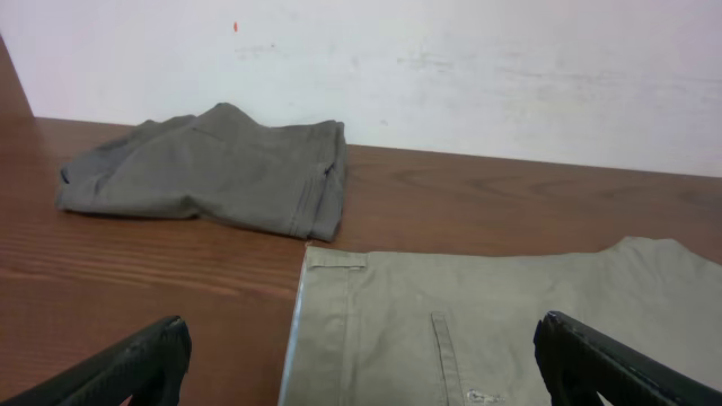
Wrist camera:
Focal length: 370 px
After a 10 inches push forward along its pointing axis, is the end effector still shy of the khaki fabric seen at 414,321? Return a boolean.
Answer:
False
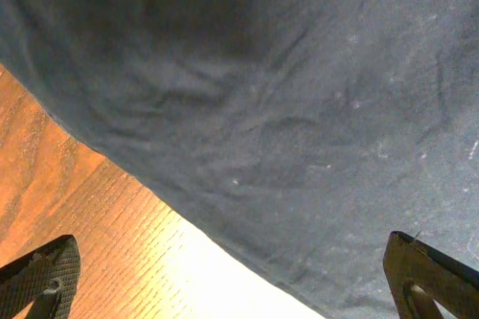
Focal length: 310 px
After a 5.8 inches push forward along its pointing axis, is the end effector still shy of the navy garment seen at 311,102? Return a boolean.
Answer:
False
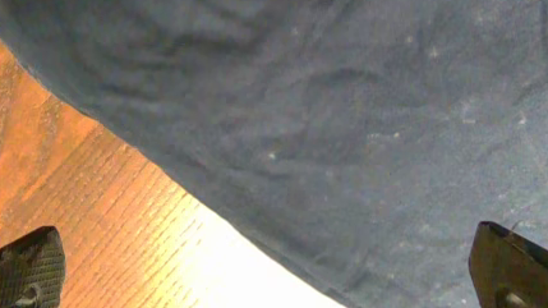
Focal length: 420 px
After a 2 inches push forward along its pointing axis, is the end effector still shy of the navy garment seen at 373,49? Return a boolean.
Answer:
True
